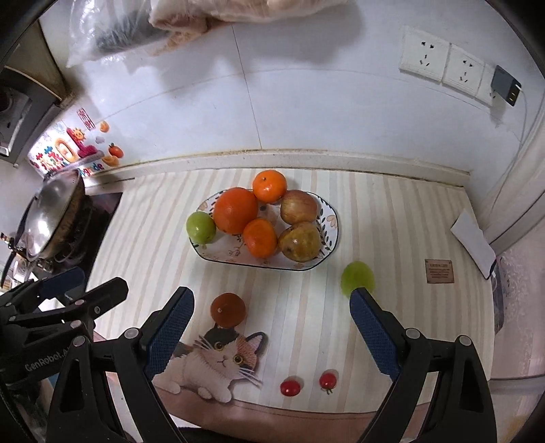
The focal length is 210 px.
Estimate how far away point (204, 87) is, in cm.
31.9
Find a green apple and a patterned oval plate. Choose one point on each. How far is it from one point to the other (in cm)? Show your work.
Green apple: pixel (201, 227), depth ≈ 35.7 cm
Patterned oval plate: pixel (329, 239), depth ≈ 35.7 cm
Difference across the image ≈ 22.3 cm
Depth difference = 35.7 − 35.7 = 0.0 cm
Distance = √(difference across the image² + depth difference²) = √(22.3² + 0.0²) = 22.3 cm
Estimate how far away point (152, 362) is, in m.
0.06
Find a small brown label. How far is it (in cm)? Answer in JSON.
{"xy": [439, 271], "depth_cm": 30.8}
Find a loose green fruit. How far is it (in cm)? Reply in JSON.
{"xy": [357, 278], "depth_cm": 29.2}
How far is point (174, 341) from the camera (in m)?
0.08
